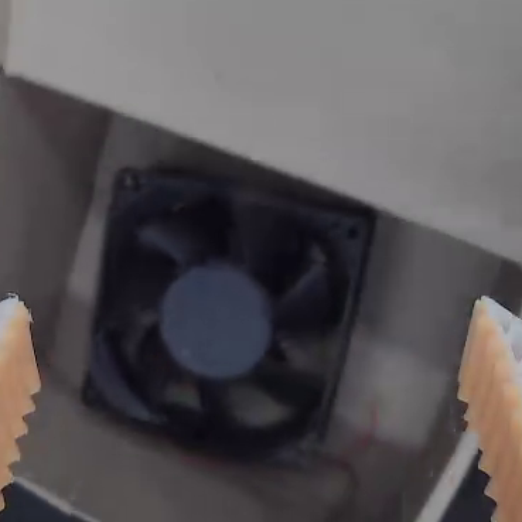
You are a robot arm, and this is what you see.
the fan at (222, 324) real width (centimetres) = 9.2
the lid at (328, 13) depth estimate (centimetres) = 17.9
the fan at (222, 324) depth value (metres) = 0.273
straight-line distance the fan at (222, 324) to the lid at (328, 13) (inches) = 5.2
